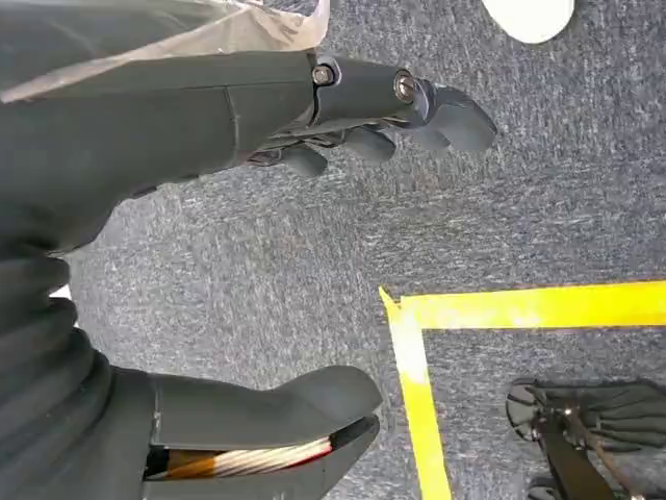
Looking through the camera, the point at <301, 336> is about 94.9 cm away.
From the lens, the point at <526, 252> is about 62.8 cm away.
The segment joining the point at <219, 202> and the point at <526, 252> has a length of 67.0 cm.
Seen from the camera, the point at <536, 255> lies at a depth of 61.9 cm.
From the lens, the point at <219, 202> is about 102.1 cm away.
